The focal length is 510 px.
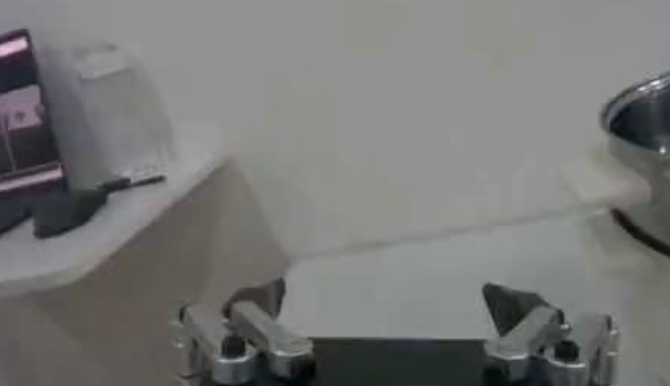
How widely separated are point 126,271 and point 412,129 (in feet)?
1.933

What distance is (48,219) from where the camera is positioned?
2.057ft

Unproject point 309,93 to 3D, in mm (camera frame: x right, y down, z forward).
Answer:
(-36, -149, 749)

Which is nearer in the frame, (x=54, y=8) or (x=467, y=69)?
(x=467, y=69)

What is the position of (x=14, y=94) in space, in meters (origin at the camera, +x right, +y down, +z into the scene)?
(-0.505, -0.156, 0.816)

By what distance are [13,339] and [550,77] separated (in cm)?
114.4

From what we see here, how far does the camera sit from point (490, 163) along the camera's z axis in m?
0.726

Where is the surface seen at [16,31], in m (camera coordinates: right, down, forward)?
(-0.495, -0.252, 0.796)

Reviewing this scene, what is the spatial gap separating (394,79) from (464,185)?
18.9 cm

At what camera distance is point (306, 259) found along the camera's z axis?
853 millimetres

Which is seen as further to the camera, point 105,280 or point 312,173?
point 105,280

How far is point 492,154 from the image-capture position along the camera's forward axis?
72.1 centimetres

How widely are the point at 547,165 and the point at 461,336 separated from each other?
0.974 ft

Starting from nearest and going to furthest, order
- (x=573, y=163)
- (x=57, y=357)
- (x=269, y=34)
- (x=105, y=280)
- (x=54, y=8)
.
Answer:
(x=573, y=163) → (x=269, y=34) → (x=54, y=8) → (x=105, y=280) → (x=57, y=357)

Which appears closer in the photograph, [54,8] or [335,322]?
[335,322]

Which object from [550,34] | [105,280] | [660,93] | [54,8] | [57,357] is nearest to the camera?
[660,93]

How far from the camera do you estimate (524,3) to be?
63.6cm

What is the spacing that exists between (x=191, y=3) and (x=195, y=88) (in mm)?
125

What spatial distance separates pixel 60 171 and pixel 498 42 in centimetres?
69.5

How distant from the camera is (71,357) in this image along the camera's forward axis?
1075 millimetres

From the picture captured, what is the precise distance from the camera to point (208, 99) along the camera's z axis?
0.790 m

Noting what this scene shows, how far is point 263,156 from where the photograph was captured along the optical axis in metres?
0.804

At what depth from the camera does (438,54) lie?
0.686m
